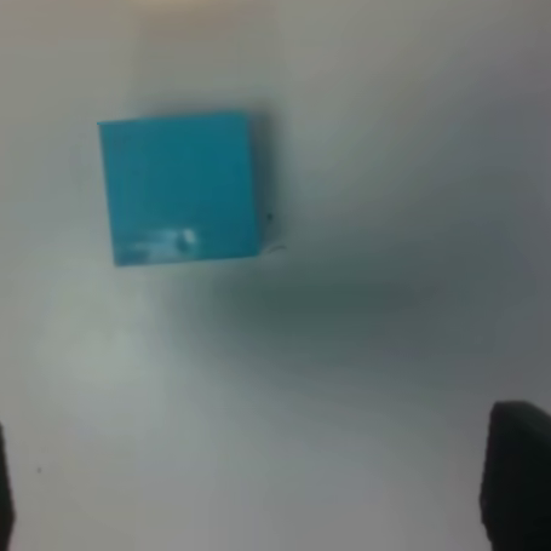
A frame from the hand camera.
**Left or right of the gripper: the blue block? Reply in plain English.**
Left for the blue block.

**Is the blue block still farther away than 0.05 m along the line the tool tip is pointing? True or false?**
True.

